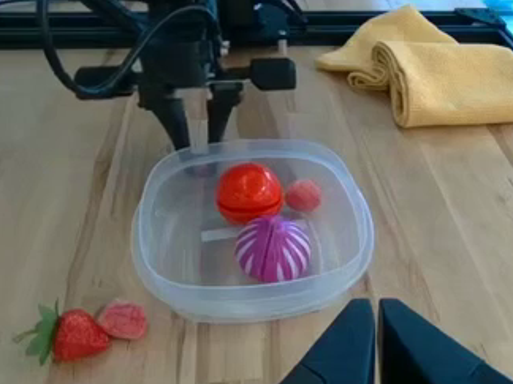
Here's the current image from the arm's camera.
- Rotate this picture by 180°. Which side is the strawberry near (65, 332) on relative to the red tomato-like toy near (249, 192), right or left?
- right
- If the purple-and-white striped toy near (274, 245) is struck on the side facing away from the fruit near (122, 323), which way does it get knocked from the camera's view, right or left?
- left
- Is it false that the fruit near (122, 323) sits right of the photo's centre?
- yes
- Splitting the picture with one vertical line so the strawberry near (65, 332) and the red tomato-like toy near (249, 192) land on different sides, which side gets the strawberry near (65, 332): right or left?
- left
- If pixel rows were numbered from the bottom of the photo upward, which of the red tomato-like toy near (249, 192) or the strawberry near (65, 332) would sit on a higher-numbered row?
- the red tomato-like toy
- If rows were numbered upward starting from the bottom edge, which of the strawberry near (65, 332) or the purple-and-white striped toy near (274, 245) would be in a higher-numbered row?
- the purple-and-white striped toy
